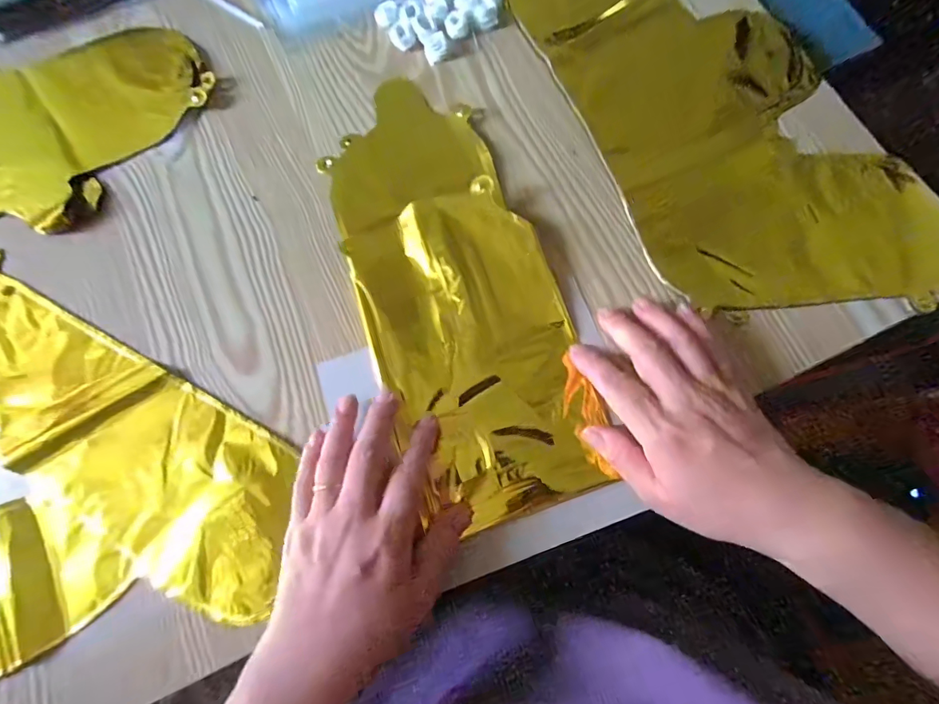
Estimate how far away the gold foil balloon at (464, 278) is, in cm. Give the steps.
Endpoints: (383, 82), (527, 511)
Real size: about 32.1 cm
Apparent size = sqrt((527 - 383)^2 + (511 - 82)^2) = 453 px
Focal length: about 450 px
Distance = focal length * real size / apparent size = 450 * 32.1 / 453 = 31.9 cm
